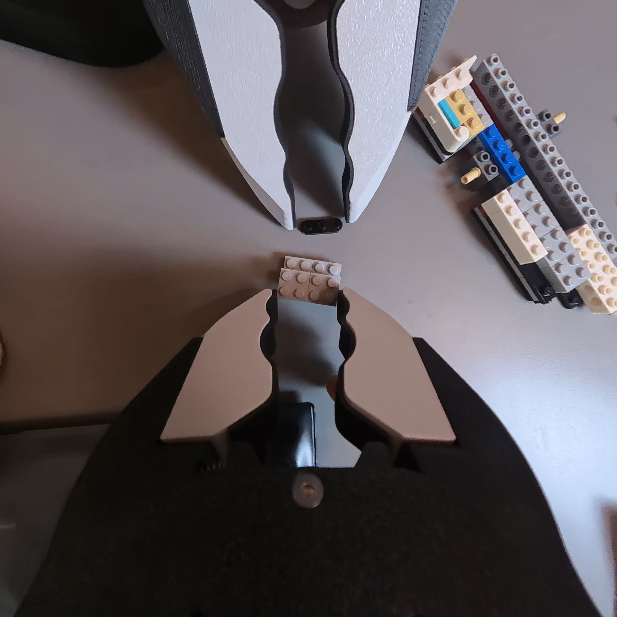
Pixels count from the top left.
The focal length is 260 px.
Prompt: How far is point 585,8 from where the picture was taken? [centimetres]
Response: 15.3 centimetres

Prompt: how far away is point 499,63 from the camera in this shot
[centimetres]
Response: 14.0 centimetres

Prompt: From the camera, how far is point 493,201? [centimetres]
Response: 13.6 centimetres

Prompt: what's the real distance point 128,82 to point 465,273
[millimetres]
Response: 228 millimetres

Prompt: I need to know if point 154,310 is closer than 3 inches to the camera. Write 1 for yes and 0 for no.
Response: 0

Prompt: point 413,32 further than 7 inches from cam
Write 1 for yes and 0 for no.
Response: 0

